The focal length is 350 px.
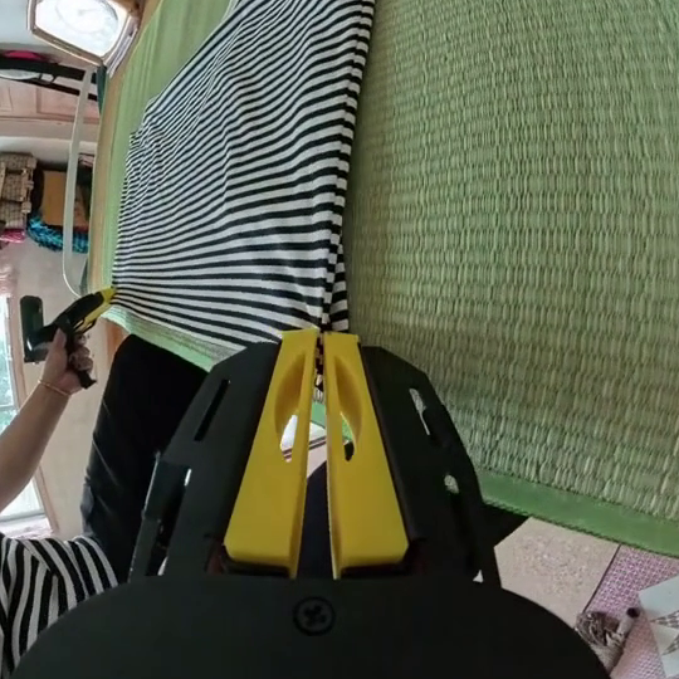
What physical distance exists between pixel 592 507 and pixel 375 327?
0.525 ft

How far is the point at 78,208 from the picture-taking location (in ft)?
7.19

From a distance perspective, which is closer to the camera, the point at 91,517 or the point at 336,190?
the point at 336,190

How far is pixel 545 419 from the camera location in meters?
0.15

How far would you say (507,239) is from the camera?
0.535 feet

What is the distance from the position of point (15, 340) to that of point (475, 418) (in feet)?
12.63

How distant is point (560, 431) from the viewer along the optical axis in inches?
5.78

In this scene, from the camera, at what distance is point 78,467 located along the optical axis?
3.15m

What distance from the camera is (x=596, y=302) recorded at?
5.37 inches

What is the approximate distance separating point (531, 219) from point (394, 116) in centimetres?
11.7

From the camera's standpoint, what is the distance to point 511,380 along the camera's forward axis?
0.16 metres

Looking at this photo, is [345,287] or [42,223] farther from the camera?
[42,223]

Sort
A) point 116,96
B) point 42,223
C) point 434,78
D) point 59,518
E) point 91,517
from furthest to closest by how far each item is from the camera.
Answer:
point 59,518 → point 42,223 → point 116,96 → point 91,517 → point 434,78

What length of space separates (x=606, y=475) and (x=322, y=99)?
29.2 cm

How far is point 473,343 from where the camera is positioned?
0.580 feet

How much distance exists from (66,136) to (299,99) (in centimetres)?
272.1

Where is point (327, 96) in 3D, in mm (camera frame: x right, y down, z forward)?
(-5, -179, 223)

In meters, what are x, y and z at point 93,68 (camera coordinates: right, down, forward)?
(-1.023, -1.187, 0.998)

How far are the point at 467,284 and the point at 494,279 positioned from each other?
0.01 m

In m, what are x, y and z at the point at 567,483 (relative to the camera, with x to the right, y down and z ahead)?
(0.113, 0.068, 0.143)

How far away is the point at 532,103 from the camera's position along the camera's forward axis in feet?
0.48

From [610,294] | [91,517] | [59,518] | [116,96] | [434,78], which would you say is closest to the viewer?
[610,294]
